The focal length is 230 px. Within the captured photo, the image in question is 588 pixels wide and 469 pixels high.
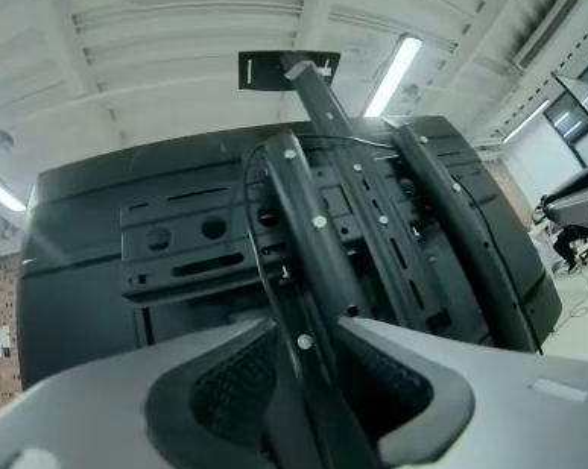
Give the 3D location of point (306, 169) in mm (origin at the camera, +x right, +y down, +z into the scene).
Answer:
(14, -74, 253)

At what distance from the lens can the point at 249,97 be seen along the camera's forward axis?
1.655 m

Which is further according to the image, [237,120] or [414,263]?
[237,120]

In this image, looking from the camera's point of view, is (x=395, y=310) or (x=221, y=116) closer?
(x=395, y=310)

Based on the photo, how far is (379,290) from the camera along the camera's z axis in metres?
0.272

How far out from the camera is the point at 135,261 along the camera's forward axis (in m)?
0.232

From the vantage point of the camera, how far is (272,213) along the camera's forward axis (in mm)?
279

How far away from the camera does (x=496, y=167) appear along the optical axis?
12.066 feet

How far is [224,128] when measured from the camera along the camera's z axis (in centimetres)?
187.9

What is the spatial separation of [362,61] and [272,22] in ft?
2.834

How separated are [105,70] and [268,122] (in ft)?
4.538

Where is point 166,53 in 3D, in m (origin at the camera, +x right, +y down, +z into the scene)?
(-0.834, -1.128, 1.089)

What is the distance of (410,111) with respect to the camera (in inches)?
94.58

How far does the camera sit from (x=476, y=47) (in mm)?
1362

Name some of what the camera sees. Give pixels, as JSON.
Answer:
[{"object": "thin black cable", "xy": [263, 272]}]

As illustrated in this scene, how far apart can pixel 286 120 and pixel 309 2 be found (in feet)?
3.226

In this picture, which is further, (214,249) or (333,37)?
(333,37)

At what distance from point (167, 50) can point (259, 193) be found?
5.086 feet
